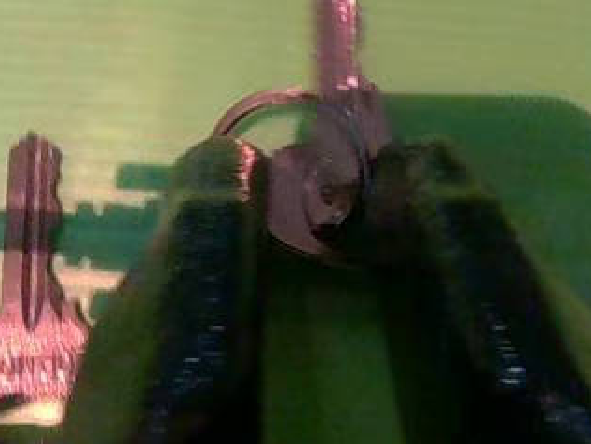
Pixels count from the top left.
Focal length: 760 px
**Find a silver key and give the pixel.**
<329, 107>

